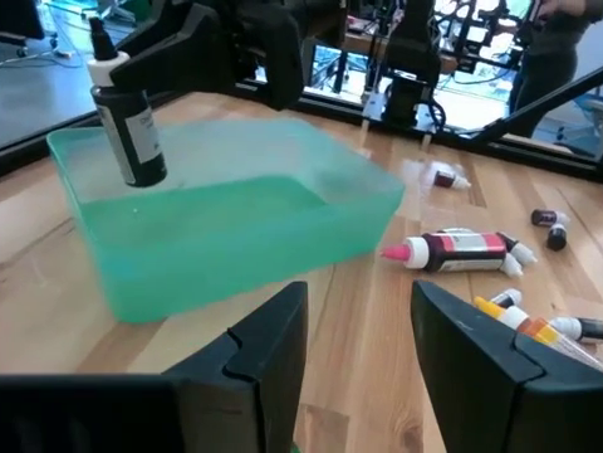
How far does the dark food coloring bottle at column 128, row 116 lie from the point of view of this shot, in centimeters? 29 cm.
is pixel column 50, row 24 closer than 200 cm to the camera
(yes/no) No.
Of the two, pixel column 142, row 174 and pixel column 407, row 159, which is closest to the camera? Pixel column 142, row 174.
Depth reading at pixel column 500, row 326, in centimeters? 7 cm.
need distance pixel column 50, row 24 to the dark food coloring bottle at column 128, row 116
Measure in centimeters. 441 cm.
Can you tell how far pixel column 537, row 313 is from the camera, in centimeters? 34 cm.
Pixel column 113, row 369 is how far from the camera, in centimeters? 24 cm.
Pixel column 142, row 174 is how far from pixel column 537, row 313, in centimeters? 35 cm.
